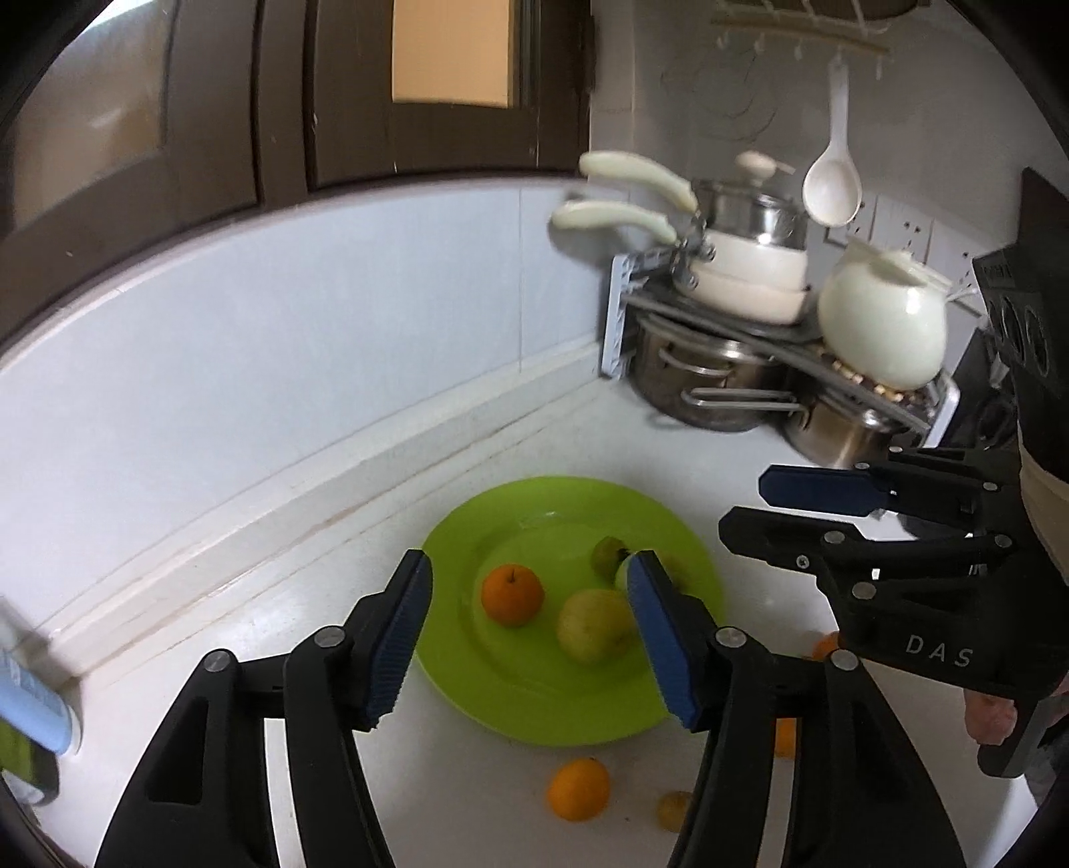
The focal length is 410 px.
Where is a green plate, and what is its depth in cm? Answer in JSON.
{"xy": [510, 679], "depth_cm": 22.4}
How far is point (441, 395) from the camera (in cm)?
38.2
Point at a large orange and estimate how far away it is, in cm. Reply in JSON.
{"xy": [514, 595], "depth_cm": 24.3}
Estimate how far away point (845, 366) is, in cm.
31.0
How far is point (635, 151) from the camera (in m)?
0.394
